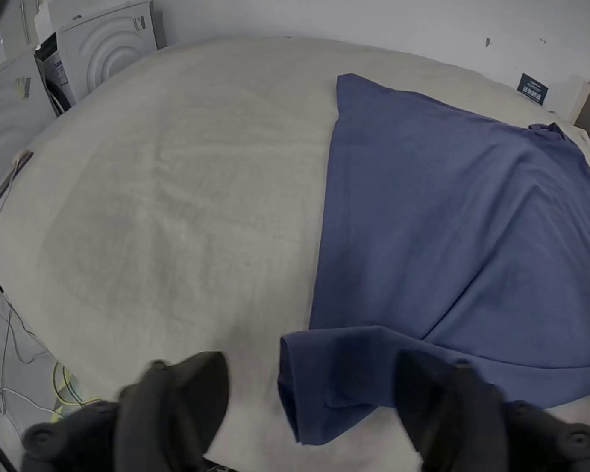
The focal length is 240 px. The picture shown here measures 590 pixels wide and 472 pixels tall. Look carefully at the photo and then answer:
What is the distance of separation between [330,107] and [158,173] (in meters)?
0.232

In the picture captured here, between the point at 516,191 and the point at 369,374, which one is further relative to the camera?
the point at 516,191

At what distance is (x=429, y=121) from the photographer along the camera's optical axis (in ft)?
0.952

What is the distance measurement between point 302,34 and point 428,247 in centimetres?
113.7

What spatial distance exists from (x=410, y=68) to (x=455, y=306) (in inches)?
24.80

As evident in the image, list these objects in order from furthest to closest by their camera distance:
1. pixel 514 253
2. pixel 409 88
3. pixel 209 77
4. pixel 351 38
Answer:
pixel 351 38 > pixel 209 77 > pixel 409 88 > pixel 514 253

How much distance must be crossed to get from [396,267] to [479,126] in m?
0.351

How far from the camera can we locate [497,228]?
0.577ft

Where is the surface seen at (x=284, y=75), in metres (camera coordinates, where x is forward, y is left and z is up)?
(0.387, 0.023, 0.297)

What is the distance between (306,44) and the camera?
0.639 m

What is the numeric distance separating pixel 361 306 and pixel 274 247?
0.235ft

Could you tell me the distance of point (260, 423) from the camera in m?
0.105

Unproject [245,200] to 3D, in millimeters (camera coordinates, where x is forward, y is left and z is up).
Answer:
(198, 41, 29)

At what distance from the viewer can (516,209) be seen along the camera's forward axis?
0.619ft

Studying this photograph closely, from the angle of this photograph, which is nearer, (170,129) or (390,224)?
(390,224)

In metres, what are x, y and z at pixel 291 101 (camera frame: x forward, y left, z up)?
(0.312, 0.008, 0.191)

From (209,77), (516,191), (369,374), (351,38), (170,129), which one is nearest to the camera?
(369,374)

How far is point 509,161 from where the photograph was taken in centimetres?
24.4

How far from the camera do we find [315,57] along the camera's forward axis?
48.3 cm

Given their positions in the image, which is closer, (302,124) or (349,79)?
(302,124)

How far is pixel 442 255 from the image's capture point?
162 millimetres

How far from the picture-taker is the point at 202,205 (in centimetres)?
19.6

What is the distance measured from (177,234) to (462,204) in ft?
0.838
